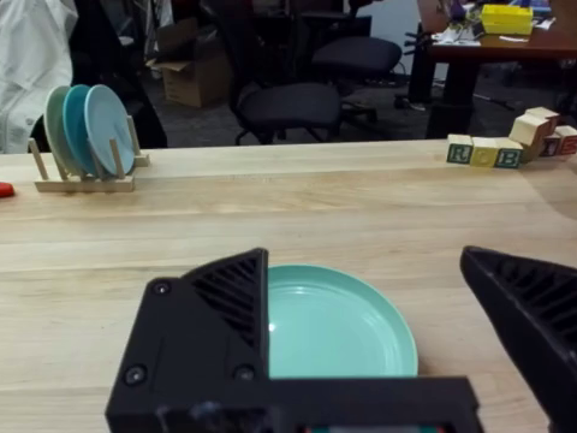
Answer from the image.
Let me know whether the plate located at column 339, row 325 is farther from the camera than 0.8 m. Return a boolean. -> False
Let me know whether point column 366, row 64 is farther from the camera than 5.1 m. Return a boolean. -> False
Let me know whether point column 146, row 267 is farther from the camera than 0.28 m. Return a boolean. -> True
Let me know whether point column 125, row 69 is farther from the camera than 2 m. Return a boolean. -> False
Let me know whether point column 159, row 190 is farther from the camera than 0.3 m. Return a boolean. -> True
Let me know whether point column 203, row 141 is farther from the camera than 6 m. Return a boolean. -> False
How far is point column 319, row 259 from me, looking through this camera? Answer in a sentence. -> As far as I can tell, point column 319, row 259 is 0.453 m from the camera.
